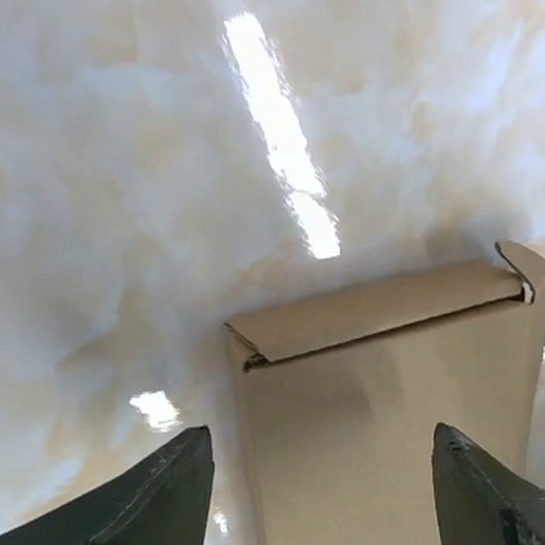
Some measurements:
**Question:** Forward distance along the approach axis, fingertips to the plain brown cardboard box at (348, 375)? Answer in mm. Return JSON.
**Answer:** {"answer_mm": 17}

